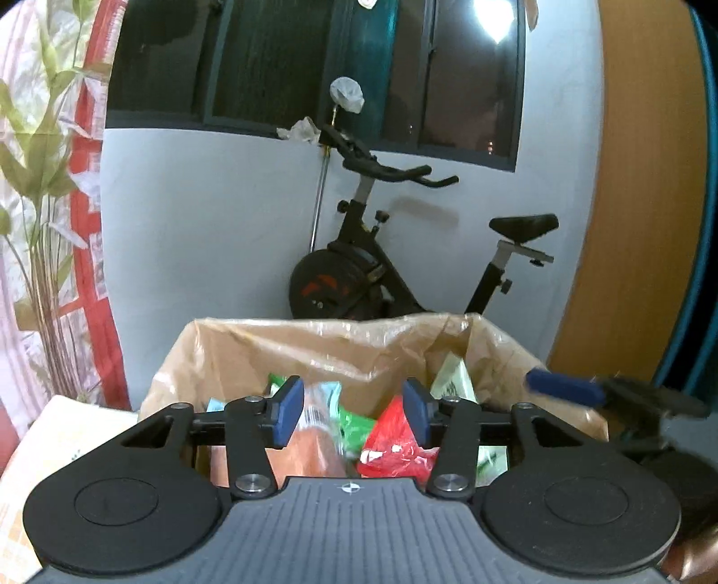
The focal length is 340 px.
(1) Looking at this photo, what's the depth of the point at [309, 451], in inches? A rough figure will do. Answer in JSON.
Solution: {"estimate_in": 8}
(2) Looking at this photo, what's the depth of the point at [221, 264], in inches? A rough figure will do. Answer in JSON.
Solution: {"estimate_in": 48}
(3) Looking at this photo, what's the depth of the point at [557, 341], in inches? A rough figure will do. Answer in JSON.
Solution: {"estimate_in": 29}
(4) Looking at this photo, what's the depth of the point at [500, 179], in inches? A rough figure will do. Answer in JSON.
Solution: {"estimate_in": 47}
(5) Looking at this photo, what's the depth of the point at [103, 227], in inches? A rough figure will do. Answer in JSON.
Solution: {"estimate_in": 30}
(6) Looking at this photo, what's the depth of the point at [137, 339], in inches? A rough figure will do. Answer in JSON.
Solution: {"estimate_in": 37}
